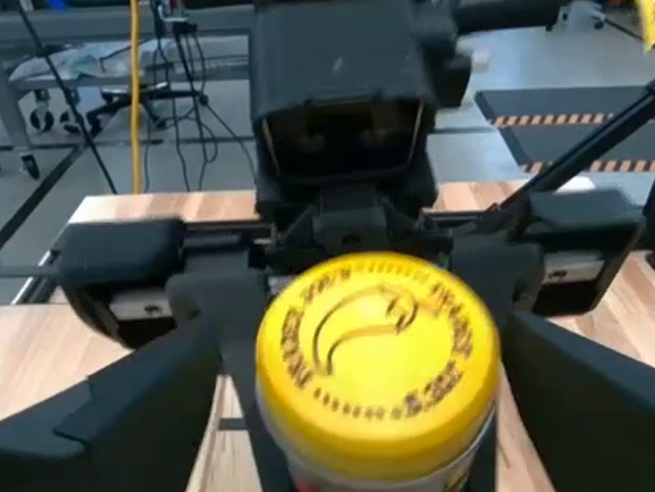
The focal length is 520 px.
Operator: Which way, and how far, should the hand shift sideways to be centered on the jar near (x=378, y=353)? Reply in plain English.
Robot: Something like 1 millimeter to the right.
